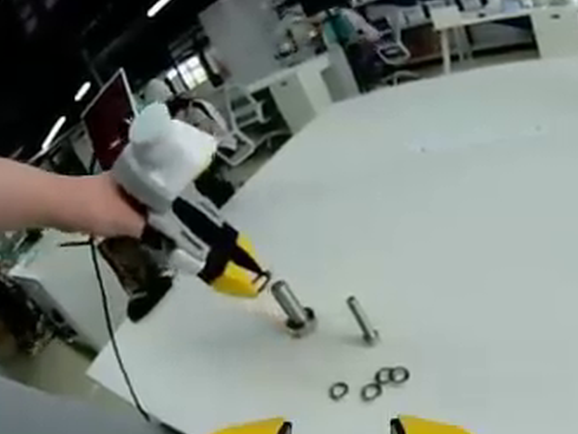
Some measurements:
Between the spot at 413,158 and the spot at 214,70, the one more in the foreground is the spot at 413,158.
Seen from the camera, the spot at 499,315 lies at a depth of twenty-nine centimetres.
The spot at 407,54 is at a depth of four hundred thirty-three centimetres.
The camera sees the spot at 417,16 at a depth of four hundred fifty-four centimetres.
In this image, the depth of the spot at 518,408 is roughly twenty-one centimetres.
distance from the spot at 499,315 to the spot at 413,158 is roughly forty-one centimetres
